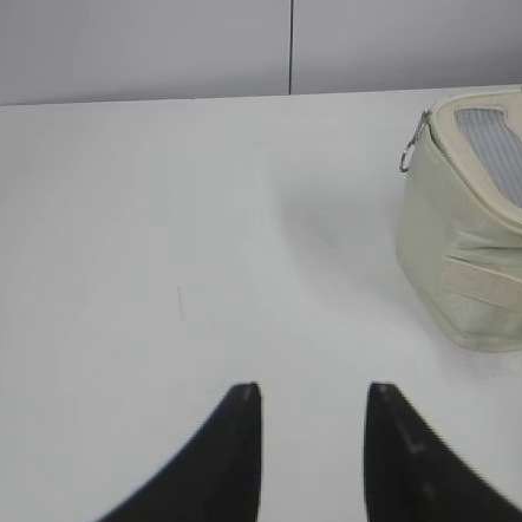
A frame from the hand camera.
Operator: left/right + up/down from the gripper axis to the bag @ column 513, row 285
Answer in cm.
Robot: 13.8cm to the right and 7.7cm down
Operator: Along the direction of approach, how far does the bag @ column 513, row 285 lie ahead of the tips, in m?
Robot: 0.260m
